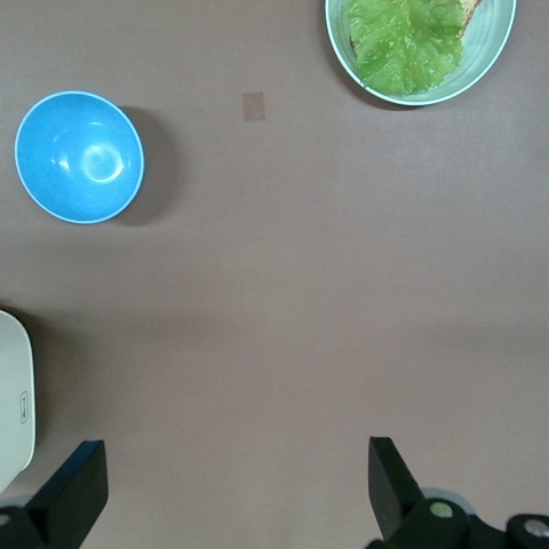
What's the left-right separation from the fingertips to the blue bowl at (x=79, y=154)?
0.204 metres left.
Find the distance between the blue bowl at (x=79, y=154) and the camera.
Around 0.501 metres.
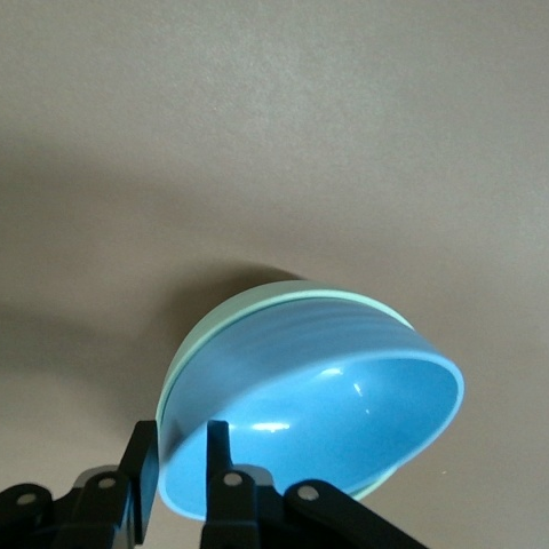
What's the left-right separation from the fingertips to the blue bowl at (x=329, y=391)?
0.077 metres right.
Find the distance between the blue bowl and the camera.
Around 0.246 metres.
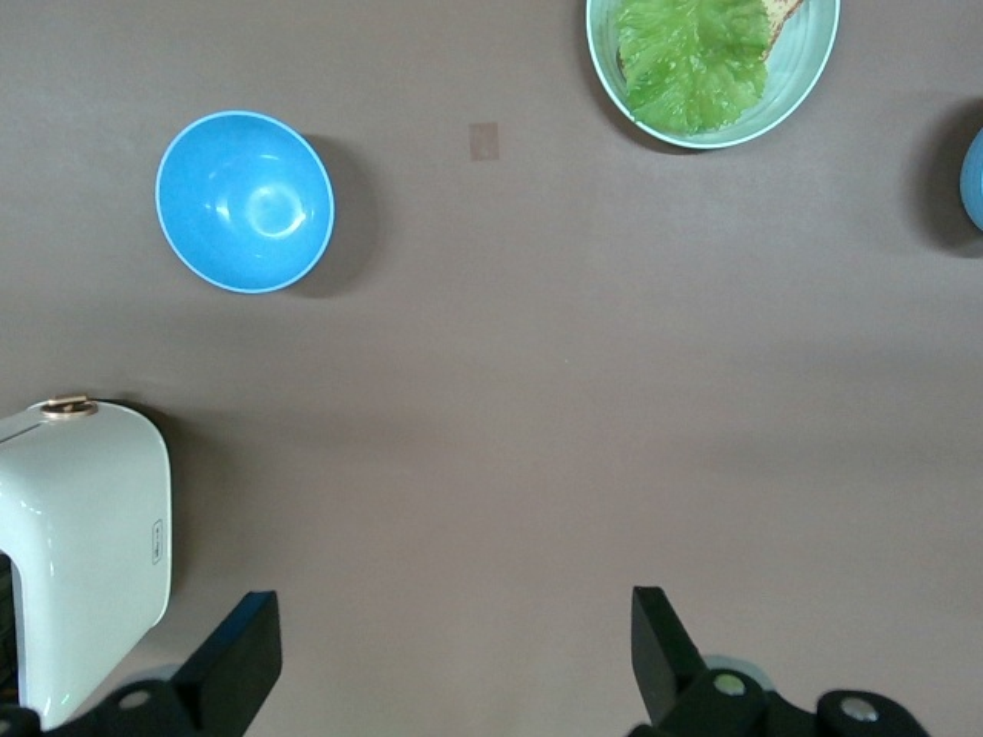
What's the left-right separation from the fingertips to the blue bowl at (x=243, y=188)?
0.199 metres left.
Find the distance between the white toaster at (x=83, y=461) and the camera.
Around 0.442 metres.
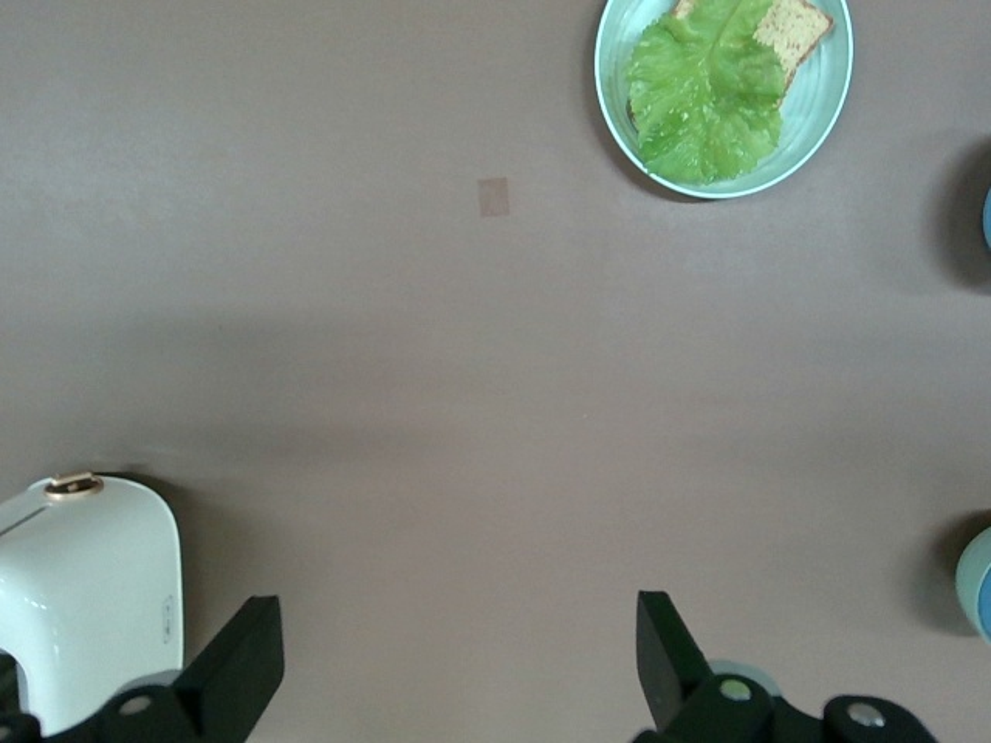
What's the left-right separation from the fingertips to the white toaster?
0.279 metres left.
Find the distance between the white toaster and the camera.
Around 0.419 metres.
